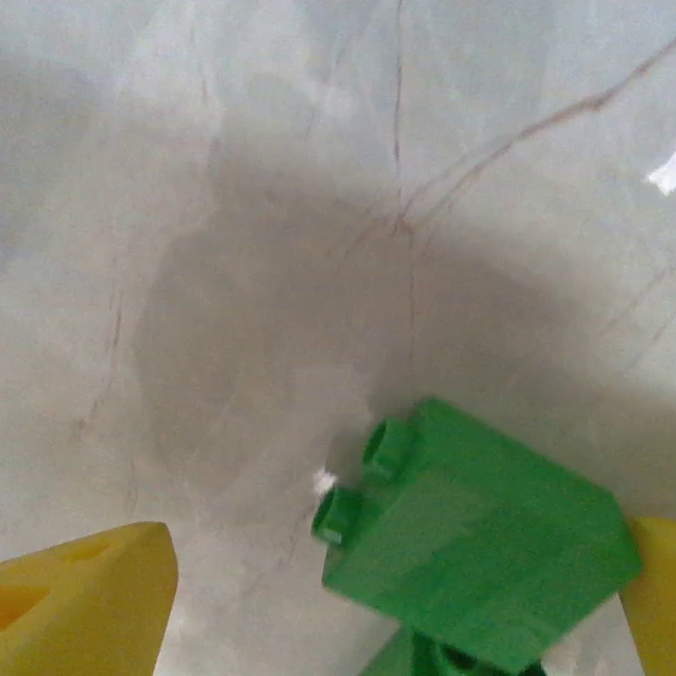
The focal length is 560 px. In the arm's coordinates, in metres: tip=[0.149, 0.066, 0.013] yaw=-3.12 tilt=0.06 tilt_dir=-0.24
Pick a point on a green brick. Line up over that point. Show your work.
Green brick: pixel (483, 556)
Spot straight below the gripper: (393, 548)
Gap right in the picture ≈ 0.014 m
Gap up in the picture ≈ 0.007 m
Picture right, in the arm's axes = (cos(yaw), sin(yaw)) = (cos(-3.12), sin(-3.12)) = (-1.000, -0.022)
Picture up, in the arm's axes = (-sin(yaw), cos(yaw)) = (0.022, -1.000)
Move = gap right × picture right + gap up × picture up = 0.014 × (-1.000, -0.022) + 0.007 × (0.022, -1.000) = (-0.014, -0.007) m
Target = tip + move = (0.149, 0.066) + (-0.014, -0.007) = (0.135, 0.059) m
Distance to move = √((-0.014)² + (-0.007)²) = 0.016 m
Lined up before moving (within 0.02 m)? 0.016 < 0.02, so yes
